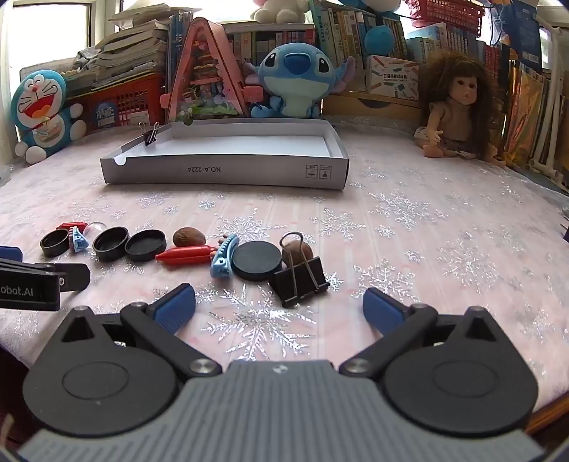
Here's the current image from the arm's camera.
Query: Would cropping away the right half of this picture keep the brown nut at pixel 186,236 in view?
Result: Yes.
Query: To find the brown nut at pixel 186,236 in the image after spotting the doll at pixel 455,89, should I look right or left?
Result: Left.
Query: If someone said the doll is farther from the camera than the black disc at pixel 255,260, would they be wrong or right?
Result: Right.
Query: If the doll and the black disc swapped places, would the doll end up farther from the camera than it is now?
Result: No.
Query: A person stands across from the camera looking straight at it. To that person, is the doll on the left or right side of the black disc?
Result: Left.
